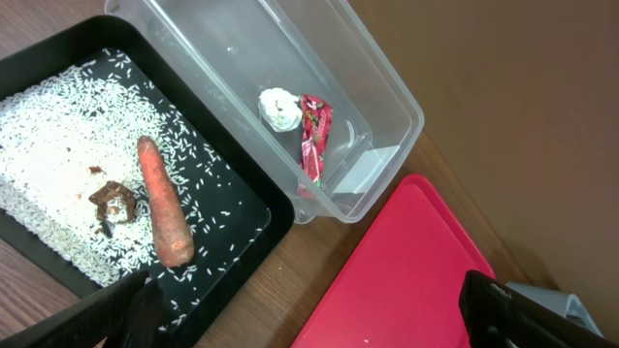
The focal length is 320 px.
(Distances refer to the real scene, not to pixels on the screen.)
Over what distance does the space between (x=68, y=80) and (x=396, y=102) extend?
0.340 meters

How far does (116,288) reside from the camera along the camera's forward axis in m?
0.077

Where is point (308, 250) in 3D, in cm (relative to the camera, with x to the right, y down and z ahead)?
(-0.2, 9.6, 39.4)

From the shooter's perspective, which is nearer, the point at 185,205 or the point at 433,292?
the point at 185,205

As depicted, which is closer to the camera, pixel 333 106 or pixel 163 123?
pixel 163 123

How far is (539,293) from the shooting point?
542 mm

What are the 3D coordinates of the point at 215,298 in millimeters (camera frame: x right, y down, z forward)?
(-95, 126, 318)

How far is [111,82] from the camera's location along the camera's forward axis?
31.0 cm

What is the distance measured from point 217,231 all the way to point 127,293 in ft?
0.873

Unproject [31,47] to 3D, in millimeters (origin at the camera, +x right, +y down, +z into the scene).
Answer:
(-223, -101, 251)

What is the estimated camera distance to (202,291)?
12.68 inches

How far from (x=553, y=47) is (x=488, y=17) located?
0.250ft

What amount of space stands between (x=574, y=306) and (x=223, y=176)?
610mm

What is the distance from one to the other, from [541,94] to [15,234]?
0.563m

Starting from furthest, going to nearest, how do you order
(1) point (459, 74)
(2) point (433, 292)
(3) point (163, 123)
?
(2) point (433, 292), (1) point (459, 74), (3) point (163, 123)

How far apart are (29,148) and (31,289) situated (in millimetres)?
119

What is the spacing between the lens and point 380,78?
1.212ft

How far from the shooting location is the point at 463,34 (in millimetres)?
390

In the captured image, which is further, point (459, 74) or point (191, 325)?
point (459, 74)

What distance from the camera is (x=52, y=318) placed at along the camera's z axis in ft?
0.210

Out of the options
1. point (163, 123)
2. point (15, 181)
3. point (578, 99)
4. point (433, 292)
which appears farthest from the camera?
point (433, 292)

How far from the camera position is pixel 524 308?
6.8 cm

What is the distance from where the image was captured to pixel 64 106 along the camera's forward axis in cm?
28.8
